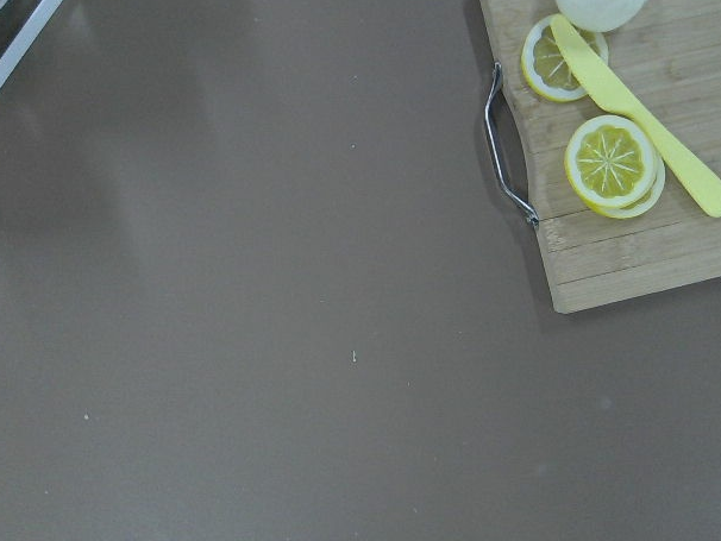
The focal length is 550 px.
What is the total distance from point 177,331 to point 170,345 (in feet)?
0.04

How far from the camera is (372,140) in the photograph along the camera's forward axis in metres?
0.38

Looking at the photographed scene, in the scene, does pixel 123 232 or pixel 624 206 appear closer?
pixel 624 206

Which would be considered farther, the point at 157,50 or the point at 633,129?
the point at 157,50

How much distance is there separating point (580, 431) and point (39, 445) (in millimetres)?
369

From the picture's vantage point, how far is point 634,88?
37.2cm

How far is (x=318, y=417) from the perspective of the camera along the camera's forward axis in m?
0.38

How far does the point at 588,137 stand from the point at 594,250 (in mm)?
74

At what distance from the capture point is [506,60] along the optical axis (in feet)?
1.22

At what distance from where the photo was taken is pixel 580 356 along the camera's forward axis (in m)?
0.38

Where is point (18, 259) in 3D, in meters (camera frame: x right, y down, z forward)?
(-0.233, -0.007, 0.379)

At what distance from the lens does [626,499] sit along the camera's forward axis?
0.38m

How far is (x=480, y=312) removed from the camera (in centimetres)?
38.0

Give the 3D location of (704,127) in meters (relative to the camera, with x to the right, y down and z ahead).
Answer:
(0.234, -0.097, 0.372)

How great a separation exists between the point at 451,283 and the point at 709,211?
6.97 inches

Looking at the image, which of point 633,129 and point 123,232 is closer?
point 633,129

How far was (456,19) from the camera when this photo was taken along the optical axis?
1.263ft

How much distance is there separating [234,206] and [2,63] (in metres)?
0.18

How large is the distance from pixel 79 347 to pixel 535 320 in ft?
1.03

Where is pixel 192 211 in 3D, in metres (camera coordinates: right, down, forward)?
(-0.115, -0.041, 0.381)

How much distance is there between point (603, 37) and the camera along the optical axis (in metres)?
0.37
